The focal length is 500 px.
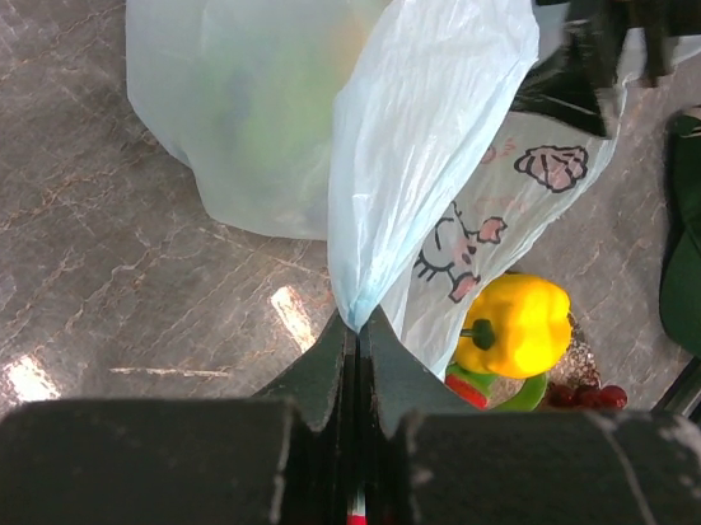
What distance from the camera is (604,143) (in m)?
0.299

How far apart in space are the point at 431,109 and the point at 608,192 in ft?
1.348

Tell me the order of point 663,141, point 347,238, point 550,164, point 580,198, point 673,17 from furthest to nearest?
point 663,141
point 580,198
point 550,164
point 673,17
point 347,238

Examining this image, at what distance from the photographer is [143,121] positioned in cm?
28.2

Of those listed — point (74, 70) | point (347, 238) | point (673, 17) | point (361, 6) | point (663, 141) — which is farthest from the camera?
point (663, 141)

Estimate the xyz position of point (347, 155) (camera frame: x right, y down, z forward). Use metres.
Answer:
(-0.001, -0.027, 0.127)

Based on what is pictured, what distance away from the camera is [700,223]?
0.489 metres

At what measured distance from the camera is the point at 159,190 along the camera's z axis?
292 mm

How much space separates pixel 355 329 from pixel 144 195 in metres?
0.212

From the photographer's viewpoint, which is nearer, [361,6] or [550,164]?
[361,6]

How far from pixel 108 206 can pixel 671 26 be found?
0.316 m

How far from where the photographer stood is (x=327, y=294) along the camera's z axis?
0.340 m

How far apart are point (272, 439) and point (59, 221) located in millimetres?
282

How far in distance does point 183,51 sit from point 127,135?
0.271 feet

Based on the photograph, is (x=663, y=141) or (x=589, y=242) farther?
(x=663, y=141)

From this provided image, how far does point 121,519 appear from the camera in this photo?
0.030m

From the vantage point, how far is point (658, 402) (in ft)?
1.678

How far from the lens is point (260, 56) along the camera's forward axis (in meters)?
0.200

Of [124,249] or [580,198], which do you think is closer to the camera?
[124,249]

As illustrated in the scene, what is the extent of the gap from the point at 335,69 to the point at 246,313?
0.179m

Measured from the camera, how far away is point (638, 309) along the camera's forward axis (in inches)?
19.46

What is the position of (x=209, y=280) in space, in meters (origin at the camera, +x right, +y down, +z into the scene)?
(-0.085, 0.011, 0.304)

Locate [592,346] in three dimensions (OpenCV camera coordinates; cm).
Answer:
(22.7, 7.9, 46.1)
